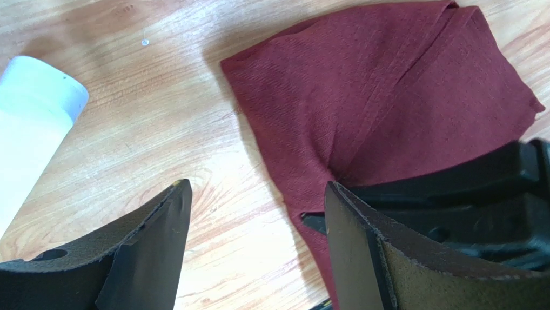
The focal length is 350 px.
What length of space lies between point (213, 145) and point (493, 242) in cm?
14.2

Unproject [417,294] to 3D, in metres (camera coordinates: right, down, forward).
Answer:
(0.025, 0.025, 0.064)

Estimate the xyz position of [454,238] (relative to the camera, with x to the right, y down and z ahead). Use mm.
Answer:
(85, 39, 170)

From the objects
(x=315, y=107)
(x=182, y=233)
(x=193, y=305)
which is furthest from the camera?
(x=193, y=305)

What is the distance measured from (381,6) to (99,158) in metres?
0.177

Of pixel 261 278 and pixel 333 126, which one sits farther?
pixel 261 278

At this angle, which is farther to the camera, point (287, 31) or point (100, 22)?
point (287, 31)

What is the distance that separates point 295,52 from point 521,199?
0.123 meters

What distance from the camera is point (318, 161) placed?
20.9 cm

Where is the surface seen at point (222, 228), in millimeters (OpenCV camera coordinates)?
(-34, 47, 226)

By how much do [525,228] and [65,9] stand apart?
0.689 feet

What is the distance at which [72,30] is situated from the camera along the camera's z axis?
0.468 feet

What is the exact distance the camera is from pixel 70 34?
0.470 feet

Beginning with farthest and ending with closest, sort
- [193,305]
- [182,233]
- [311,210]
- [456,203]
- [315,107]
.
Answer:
[193,305] > [311,210] > [315,107] > [456,203] > [182,233]

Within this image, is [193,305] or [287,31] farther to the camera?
[193,305]

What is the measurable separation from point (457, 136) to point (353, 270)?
211 mm

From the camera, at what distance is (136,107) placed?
16.9cm

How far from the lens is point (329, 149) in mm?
227

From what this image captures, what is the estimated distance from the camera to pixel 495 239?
156 millimetres

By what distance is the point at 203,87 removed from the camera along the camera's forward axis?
0.180m

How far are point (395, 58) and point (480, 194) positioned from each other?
0.314 ft

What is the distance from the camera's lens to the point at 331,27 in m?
0.192

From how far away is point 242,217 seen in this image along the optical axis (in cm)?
22.9
